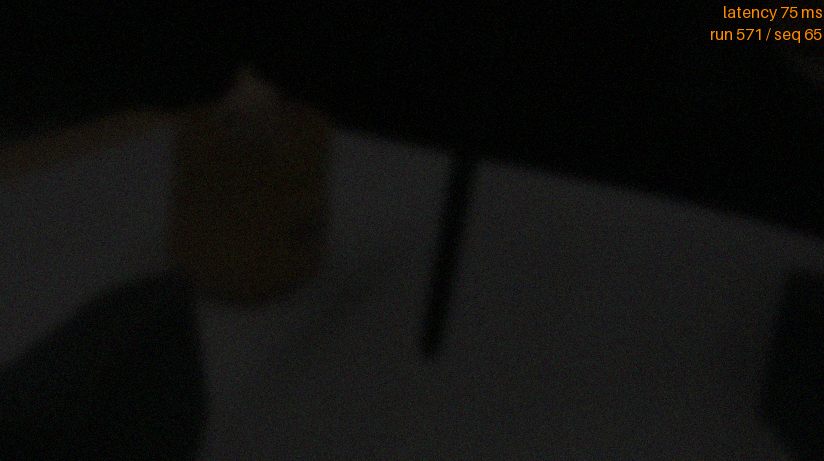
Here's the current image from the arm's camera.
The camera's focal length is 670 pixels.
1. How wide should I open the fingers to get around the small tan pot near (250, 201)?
2.8 inches
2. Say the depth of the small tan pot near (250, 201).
11.9 inches
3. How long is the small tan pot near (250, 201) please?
4.0 inches
